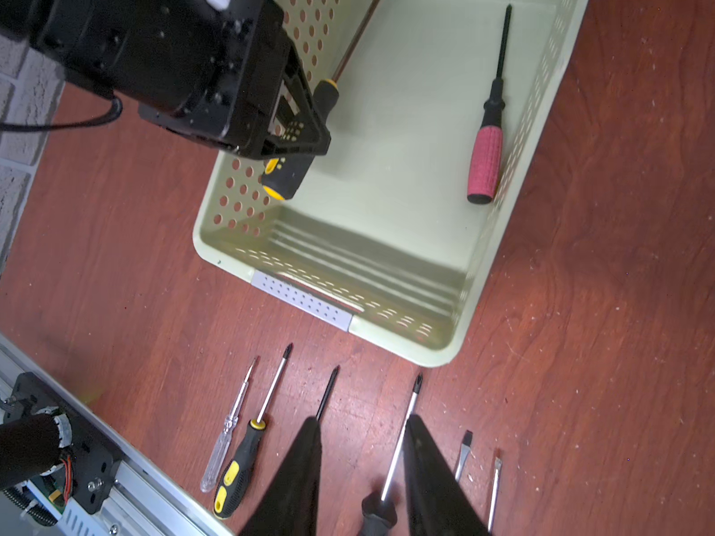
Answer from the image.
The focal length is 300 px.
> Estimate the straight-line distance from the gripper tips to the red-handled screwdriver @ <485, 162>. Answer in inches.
8.1in.
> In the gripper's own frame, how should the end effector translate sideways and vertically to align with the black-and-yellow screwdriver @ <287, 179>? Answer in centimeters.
6.7cm to the left / 3.8cm up.
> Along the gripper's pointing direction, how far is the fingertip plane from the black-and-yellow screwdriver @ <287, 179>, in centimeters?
17.9cm.
